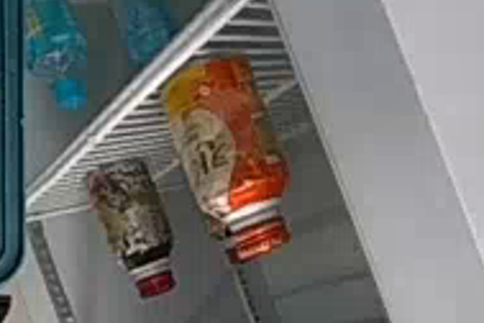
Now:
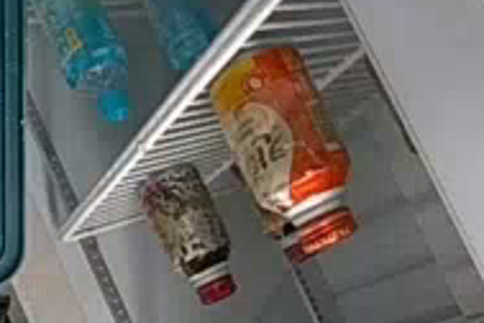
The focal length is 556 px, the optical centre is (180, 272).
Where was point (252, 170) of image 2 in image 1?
[194, 174]
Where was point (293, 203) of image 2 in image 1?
[230, 210]
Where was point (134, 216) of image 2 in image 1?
[82, 204]
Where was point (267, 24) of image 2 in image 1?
[219, 35]
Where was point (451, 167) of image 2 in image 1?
[365, 196]
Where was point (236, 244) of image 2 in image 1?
[180, 241]
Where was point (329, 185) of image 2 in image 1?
[265, 196]
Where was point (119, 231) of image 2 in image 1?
[65, 219]
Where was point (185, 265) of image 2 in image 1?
[126, 258]
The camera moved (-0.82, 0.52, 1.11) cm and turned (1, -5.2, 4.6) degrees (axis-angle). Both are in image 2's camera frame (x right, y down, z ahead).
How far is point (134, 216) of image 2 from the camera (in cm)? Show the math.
Same point in image 1: (82, 204)
Lens distortion: small
With the camera's turn undone = (82, 204) rotated by (-1, 5.2, -4.6) degrees = (129, 221)
Disparity in x = 129 - 134 = -5 px, too small to triangulate
Depth by eye ≈ 67.9 cm
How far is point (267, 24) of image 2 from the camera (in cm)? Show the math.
Same point in image 1: (219, 35)
Lens distortion: small
With the camera's turn undone = (219, 35) rotated by (-1, 5.2, -4.6) degrees = (251, 40)
Disparity in x = 251 - 267 = -16 px
Pixels from centre = 251 - 180 = 71 px
Depth = (focal length × move right - pixels from centre × move ahead) / disparity = (556 × (-0.82) - 71 × 1.11) / (-16) = (-455.92 - 78.81) / (-16) = -534.73 / (-16) = 33.4 cm
